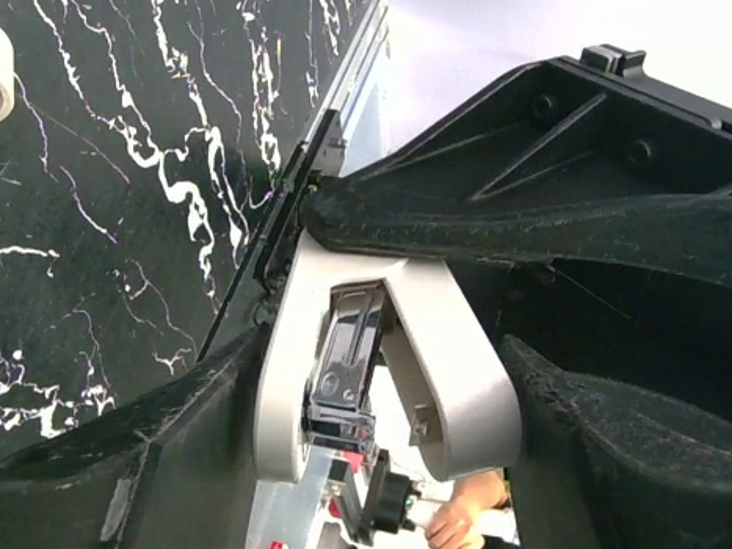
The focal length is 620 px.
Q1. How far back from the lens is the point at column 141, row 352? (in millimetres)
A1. approx. 340 mm

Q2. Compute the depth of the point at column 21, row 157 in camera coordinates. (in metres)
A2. approx. 0.233 m

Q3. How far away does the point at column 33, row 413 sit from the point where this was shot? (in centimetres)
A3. approx. 26.5 cm

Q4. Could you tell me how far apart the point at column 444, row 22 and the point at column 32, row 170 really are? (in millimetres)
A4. approx. 548 mm

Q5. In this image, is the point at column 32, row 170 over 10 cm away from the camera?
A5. yes

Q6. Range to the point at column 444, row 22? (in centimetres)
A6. approx. 68.0 cm

